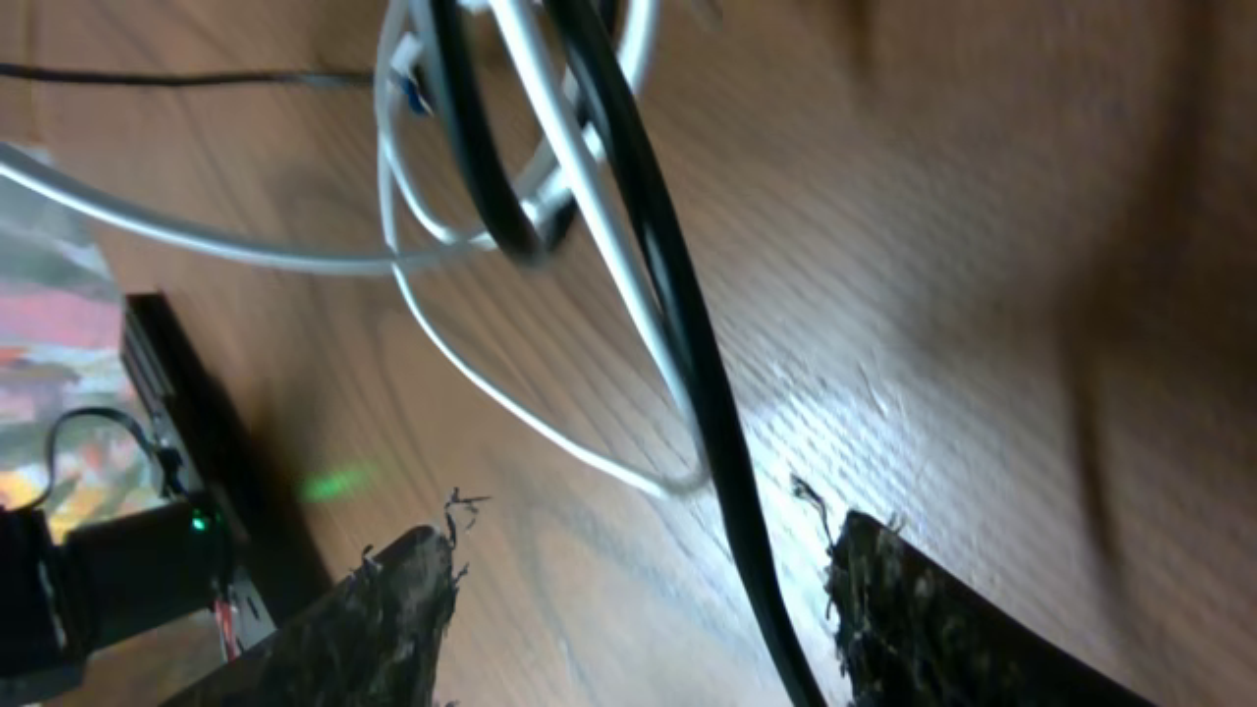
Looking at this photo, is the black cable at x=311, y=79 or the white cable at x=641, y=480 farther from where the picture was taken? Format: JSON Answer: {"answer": "black cable"}
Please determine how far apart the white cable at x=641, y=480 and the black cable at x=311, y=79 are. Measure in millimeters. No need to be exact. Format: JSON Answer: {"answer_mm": 235}
